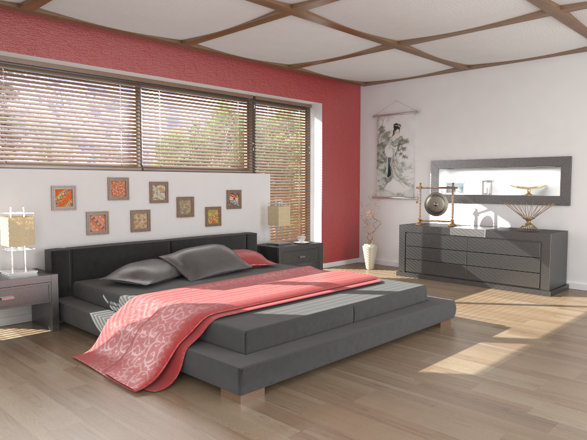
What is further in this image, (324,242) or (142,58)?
(324,242)

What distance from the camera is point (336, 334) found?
3203mm

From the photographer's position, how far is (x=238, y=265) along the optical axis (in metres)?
4.68

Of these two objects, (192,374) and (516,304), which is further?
(516,304)

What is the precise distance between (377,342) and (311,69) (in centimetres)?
365

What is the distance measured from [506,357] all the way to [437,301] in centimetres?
81

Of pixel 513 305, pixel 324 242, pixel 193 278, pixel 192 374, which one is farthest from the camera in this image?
pixel 324 242

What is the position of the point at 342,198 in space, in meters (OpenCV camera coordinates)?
(0.65, -0.28, 7.16)

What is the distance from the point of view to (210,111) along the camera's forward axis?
5776 mm

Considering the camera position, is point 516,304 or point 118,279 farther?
point 516,304

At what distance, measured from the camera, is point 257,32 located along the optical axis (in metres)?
4.52

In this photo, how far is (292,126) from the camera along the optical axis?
6757mm

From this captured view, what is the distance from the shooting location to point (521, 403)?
104 inches

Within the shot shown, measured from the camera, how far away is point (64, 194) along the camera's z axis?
4388 mm

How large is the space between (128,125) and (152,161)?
427mm

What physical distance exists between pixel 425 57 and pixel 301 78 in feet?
5.35

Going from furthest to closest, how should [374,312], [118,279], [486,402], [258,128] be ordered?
[258,128], [118,279], [374,312], [486,402]

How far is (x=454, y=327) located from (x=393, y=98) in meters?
3.75

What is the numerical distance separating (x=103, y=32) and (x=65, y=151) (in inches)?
43.0

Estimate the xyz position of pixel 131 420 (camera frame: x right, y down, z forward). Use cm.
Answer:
(-74, 92, 246)

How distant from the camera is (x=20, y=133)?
4.38 meters

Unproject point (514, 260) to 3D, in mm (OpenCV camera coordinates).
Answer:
(2227, 409, 5425)

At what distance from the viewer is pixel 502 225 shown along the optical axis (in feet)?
19.9
